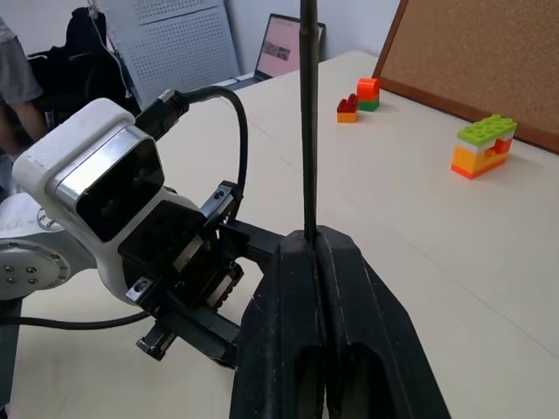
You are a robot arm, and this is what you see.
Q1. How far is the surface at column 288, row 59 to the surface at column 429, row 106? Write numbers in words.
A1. Sixty-four centimetres

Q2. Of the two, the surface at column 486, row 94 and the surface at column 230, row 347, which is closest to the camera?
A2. The surface at column 230, row 347

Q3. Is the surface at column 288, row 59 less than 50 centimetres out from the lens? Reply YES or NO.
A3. NO

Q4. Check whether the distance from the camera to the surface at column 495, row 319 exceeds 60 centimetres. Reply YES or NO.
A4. NO

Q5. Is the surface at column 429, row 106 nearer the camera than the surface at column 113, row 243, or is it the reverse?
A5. The surface at column 113, row 243

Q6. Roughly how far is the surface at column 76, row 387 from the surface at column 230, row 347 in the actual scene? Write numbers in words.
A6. Twenty-two centimetres

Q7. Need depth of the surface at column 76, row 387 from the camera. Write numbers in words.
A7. Twenty-nine centimetres

